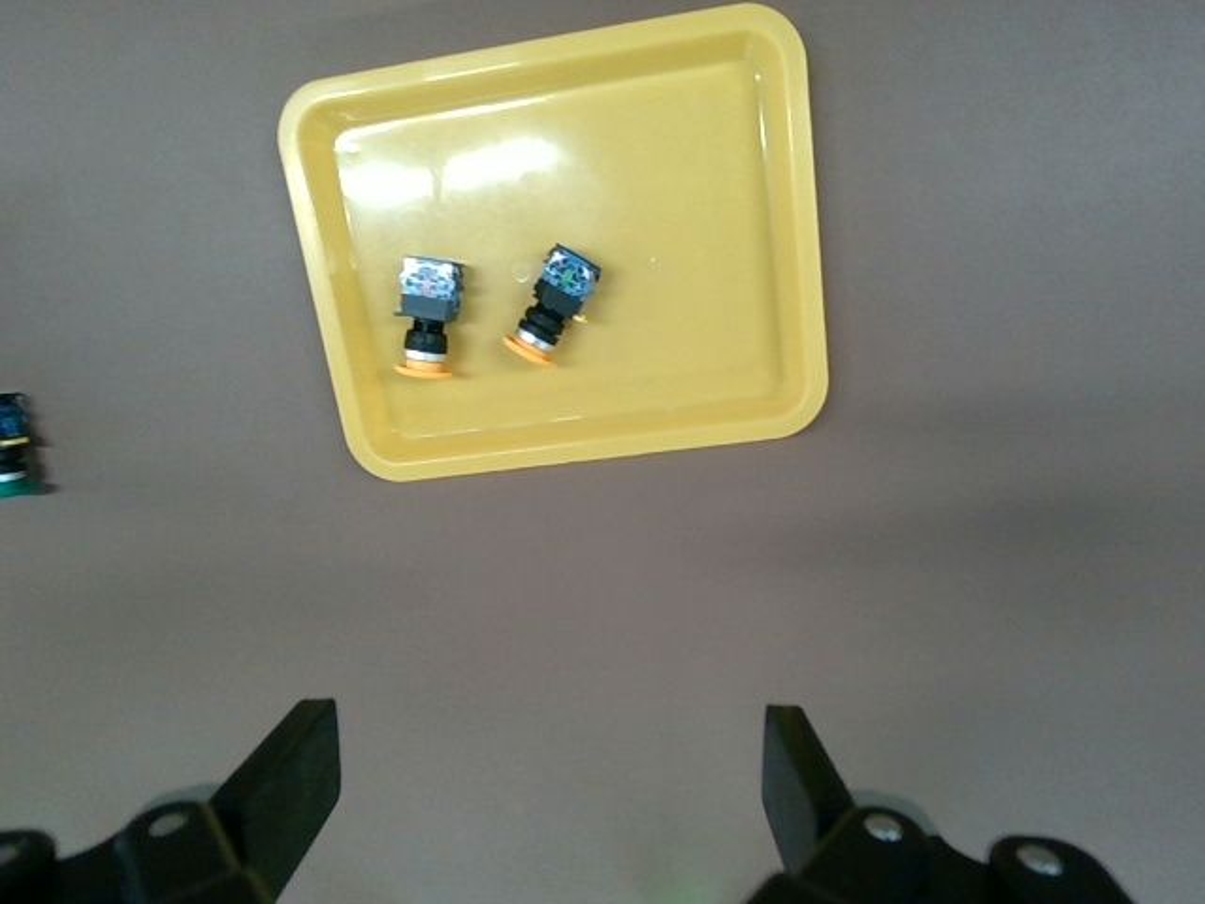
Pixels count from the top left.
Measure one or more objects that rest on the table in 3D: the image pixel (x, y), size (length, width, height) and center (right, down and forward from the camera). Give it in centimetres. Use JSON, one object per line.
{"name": "yellow plastic tray", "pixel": [674, 153], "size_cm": [33.2, 26.6, 2.7], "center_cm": [-2.9, -12.7, 48.6]}

